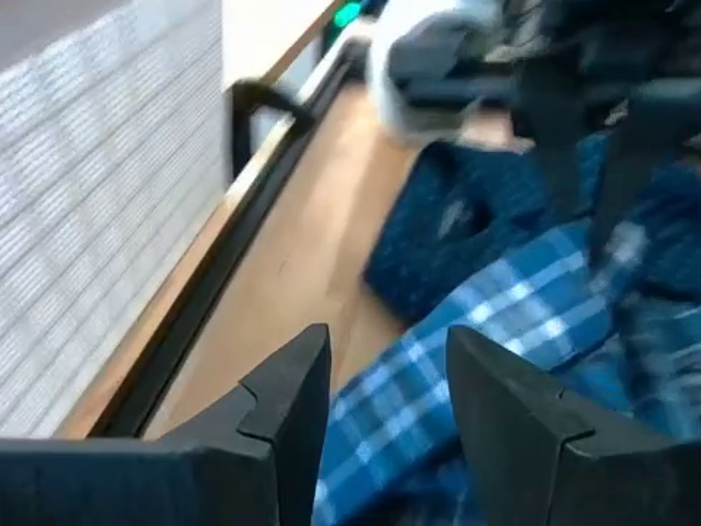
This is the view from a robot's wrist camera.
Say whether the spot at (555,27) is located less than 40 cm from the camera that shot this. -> Yep
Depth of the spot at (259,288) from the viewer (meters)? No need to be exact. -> 0.34 m
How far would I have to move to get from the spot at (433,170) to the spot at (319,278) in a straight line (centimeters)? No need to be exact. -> 16 cm
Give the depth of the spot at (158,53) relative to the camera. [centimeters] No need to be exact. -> 24 cm
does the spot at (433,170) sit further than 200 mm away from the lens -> Yep
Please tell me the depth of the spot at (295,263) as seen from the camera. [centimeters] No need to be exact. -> 36 cm
